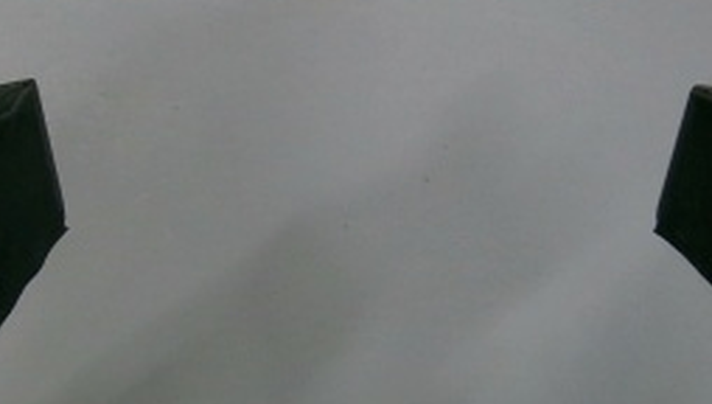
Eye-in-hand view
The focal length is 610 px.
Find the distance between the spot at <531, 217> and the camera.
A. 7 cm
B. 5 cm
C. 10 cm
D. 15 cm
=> D.
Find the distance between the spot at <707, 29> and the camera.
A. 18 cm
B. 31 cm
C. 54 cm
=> A.
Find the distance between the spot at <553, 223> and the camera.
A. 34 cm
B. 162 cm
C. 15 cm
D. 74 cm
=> C.
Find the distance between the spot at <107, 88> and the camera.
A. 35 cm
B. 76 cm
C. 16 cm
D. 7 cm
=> C.
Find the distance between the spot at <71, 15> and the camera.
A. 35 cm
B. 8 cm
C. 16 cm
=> C.
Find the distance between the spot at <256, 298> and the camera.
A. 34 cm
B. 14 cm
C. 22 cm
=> B.
